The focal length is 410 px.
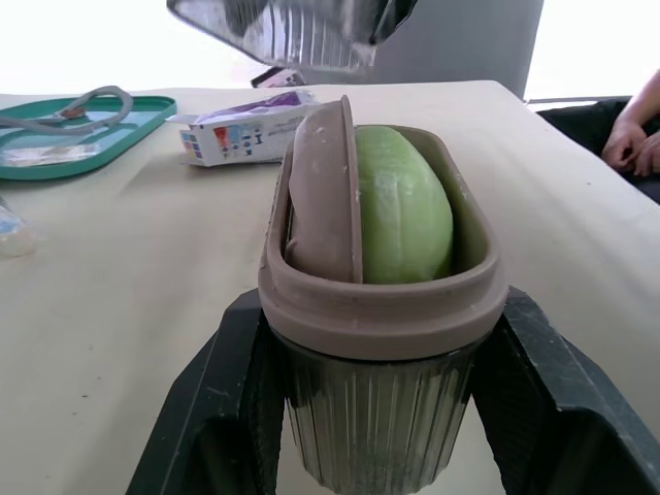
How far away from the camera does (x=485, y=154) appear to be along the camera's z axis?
1.117 ft

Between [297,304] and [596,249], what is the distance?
217 millimetres

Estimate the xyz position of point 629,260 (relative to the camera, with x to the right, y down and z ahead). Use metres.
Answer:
(0.155, 0.007, 0.210)

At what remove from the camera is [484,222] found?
0.226ft

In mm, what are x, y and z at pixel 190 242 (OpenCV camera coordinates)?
(-87, -3, 248)

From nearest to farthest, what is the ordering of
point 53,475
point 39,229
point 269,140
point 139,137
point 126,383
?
point 53,475
point 126,383
point 39,229
point 269,140
point 139,137

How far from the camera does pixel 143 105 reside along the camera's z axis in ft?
1.603

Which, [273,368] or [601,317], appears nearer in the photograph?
[273,368]

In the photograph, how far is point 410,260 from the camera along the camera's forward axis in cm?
6.3

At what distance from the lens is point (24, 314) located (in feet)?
0.657

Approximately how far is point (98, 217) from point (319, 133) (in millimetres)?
267

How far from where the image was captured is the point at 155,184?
329mm

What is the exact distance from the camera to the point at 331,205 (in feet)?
0.207

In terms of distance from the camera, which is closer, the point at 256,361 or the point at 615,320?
the point at 256,361

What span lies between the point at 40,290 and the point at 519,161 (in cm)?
33.9

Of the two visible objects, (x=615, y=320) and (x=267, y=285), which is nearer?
(x=267, y=285)

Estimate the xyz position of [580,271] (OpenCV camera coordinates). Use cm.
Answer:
(12.5, 1.2, 20.3)

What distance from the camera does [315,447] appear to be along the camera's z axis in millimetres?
84

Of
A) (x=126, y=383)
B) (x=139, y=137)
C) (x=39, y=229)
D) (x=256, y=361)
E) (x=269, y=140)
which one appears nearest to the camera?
(x=256, y=361)

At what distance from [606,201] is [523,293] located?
0.791ft

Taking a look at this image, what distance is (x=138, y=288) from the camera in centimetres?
21.1

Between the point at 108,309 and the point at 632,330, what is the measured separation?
0.239m
